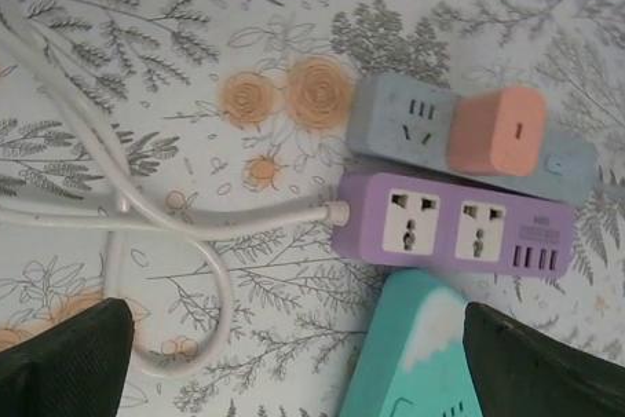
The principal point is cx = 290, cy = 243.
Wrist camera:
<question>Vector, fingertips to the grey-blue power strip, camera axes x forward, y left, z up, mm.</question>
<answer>139, -58, 86</answer>
